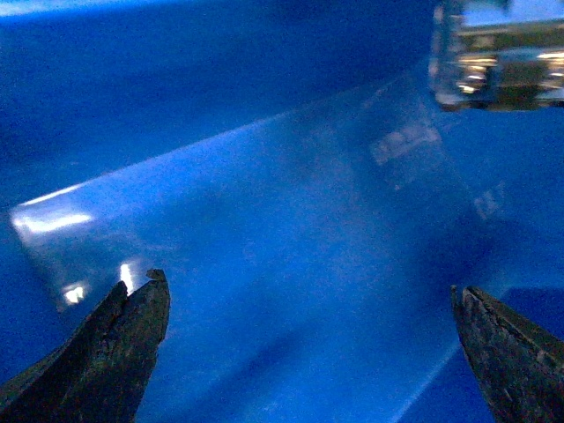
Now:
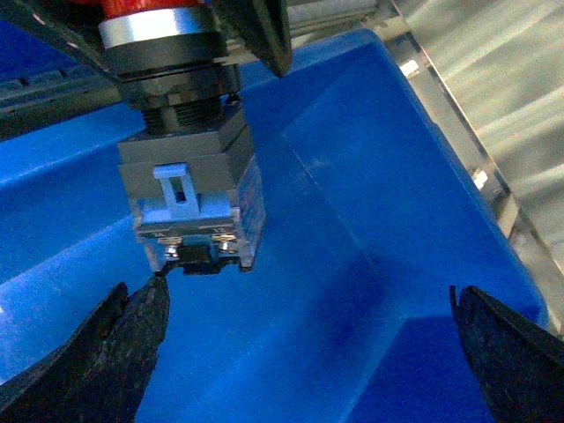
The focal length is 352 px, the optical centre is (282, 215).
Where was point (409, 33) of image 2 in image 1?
out of view
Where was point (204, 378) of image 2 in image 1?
[300, 289]
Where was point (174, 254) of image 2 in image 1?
moved
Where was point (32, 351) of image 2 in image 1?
[160, 221]
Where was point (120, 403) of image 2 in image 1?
on the gripper
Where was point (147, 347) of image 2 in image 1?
on the gripper
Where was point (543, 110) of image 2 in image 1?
out of view
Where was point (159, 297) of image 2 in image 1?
on the gripper
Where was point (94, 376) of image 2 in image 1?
on the gripper
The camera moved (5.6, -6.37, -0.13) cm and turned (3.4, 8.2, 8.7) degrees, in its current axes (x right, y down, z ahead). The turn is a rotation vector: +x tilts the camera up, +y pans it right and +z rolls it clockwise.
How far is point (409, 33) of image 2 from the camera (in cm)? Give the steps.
Match in image 1: out of view, so can't triangulate
Estimated depth: about 79.4 cm
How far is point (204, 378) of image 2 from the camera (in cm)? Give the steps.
Match in image 1: (300, 289)
Lens distortion: small
With the camera's turn undone = (300, 289) rotated by (-3.4, -8.2, -8.7) degrees = (262, 311)
Shift in y = 311 - 378 = -67 px
Pixels from centre = 311 - 215 = 96 px
Depth = (focal length * move down - pixels from centre * move ahead) / shift = (352 * (-6.37) - 96 * (-0.13)) / (-67) = (-2242.24 - (-12.48)) / (-67) = -2229.76 / (-67) = 33.3 cm
